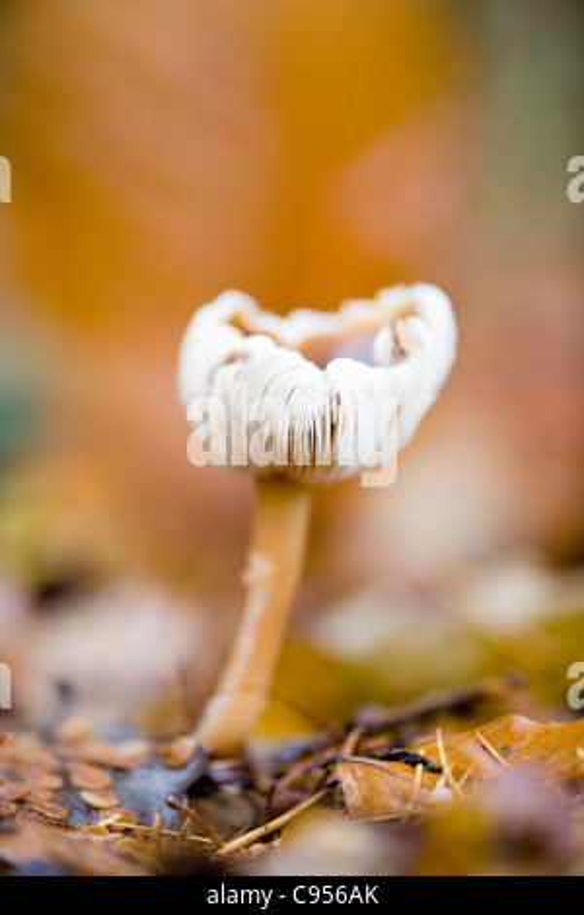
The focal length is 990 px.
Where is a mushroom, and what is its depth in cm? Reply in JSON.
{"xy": [300, 440], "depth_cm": 12.0}
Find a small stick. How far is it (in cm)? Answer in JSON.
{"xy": [437, 703], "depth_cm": 14.2}
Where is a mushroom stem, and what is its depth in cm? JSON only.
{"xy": [259, 614], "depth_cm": 13.7}
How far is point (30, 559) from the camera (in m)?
0.194
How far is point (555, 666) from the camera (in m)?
0.148
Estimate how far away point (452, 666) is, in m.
0.157
